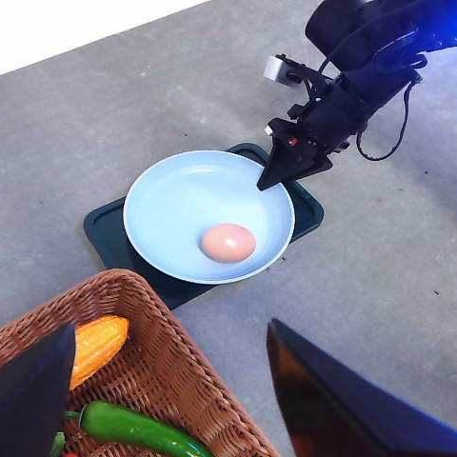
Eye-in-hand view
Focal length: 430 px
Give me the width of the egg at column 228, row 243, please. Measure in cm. 6.3 centimetres
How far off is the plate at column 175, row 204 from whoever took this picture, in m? 0.558 metres
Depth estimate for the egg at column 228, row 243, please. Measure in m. 0.487 metres
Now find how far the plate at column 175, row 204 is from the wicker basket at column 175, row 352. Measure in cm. 21.9 centimetres
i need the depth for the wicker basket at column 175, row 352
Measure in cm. 39.3 centimetres
